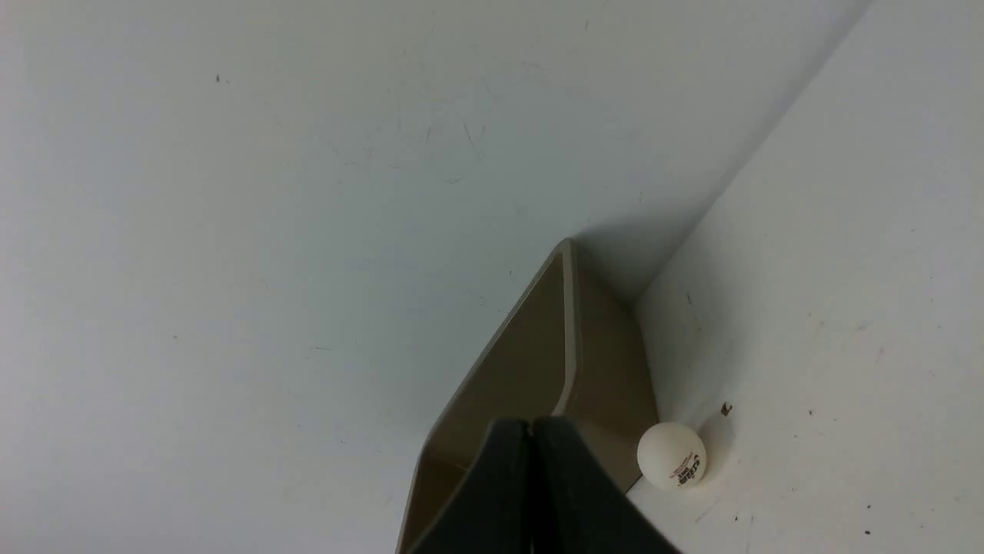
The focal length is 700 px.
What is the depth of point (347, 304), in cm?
65.7
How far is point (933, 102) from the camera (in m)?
0.387
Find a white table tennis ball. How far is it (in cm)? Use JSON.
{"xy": [671, 455], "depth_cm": 41.2}
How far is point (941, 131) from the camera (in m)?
0.370
